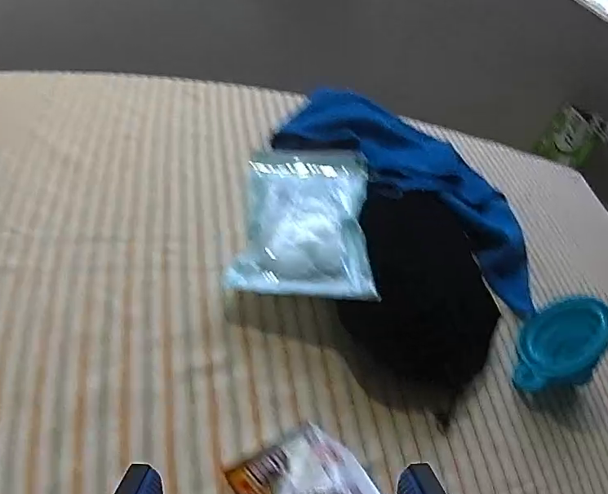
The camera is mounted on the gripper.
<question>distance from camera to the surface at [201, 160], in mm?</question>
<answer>Roughly 322 millimeters from the viewpoint.</answer>
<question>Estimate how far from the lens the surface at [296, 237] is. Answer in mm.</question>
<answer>The camera is 260 millimeters from the surface at [296, 237].</answer>
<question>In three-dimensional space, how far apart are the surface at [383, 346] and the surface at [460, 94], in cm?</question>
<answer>It comes to 69.3 centimeters.</answer>
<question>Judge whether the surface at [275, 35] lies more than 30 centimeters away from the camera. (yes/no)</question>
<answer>yes</answer>
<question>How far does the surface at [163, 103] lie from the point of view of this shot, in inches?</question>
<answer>I'd estimate 14.4 inches.</answer>
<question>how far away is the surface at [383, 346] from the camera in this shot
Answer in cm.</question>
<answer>That's 21.9 centimeters.</answer>
